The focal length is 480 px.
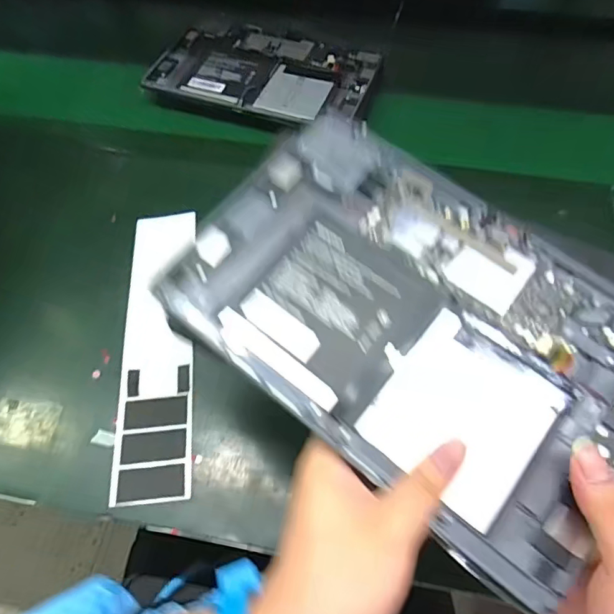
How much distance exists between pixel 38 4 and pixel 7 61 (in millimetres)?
476

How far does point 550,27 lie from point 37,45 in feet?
3.229

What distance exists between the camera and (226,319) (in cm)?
26.8

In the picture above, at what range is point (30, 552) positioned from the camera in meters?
1.015

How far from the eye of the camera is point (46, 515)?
3.423 feet

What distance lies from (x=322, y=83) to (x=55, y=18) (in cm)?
77.4

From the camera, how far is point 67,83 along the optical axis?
26.70 inches

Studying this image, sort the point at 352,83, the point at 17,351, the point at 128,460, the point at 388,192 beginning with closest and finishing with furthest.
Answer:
the point at 388,192
the point at 128,460
the point at 352,83
the point at 17,351

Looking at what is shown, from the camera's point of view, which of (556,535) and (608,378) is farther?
(608,378)

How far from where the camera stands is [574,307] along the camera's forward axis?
26.9 cm

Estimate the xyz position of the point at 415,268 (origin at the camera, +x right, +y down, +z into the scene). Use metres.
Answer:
(0.063, -0.023, 0.280)

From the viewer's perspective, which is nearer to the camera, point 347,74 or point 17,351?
point 347,74

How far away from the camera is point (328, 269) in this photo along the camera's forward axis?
27.8 cm

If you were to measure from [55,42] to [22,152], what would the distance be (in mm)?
620

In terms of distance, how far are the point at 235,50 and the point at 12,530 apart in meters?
1.053

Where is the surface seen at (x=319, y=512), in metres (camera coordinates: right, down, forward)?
(0.006, 0.096, 0.226)

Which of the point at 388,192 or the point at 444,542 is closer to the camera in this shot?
the point at 444,542

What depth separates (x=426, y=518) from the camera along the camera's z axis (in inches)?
8.60

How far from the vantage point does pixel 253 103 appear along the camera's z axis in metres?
0.545

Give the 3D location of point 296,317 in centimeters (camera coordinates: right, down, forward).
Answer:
(-0.6, 0.6, 26.9)

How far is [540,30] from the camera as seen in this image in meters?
0.759

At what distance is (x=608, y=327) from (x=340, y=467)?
164 millimetres

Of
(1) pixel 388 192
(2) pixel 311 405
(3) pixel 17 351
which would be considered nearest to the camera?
(2) pixel 311 405
